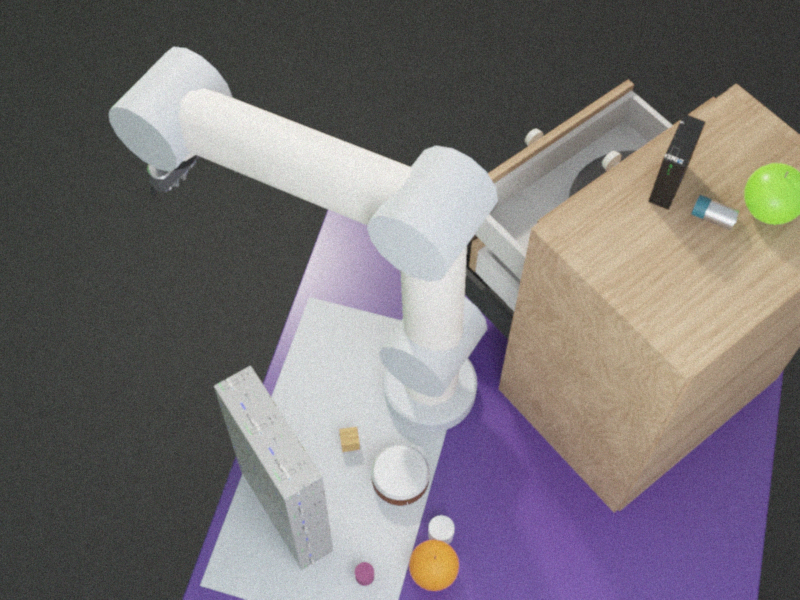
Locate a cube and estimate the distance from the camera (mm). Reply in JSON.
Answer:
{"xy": [349, 439], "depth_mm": 1629}

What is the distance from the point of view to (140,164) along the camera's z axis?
274.3 cm

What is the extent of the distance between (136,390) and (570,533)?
119.2cm

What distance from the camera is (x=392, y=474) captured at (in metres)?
1.59

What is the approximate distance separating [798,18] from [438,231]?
85.69 inches

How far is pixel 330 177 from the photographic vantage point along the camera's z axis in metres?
1.30

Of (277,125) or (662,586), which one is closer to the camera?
(277,125)

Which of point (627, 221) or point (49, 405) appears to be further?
point (49, 405)

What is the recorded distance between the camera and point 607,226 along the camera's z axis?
131.5cm

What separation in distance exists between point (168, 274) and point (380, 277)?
936mm

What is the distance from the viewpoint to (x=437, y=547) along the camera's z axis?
1.52 meters

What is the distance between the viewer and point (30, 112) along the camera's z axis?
9.260 feet

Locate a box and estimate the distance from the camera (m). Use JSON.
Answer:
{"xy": [276, 467], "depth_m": 1.321}

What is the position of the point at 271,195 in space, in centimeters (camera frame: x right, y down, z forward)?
(-31.5, -25.6, 270.0)

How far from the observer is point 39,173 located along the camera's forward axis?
2.73m

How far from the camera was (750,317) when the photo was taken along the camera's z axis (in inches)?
49.41

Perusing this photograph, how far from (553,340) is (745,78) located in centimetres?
174.4

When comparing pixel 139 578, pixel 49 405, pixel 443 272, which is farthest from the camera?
pixel 49 405

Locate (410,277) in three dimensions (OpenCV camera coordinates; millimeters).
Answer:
(13, -28, 1359)
